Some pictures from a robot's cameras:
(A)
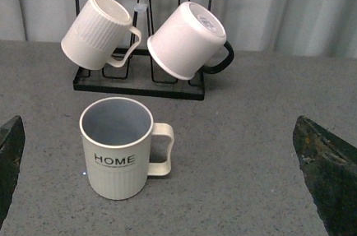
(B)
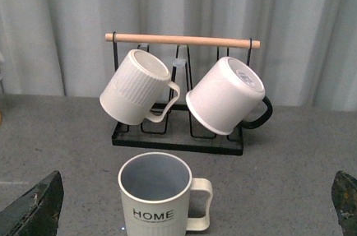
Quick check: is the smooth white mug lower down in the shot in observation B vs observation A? Yes
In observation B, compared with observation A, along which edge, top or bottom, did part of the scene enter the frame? Top
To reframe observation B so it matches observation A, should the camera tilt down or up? Down
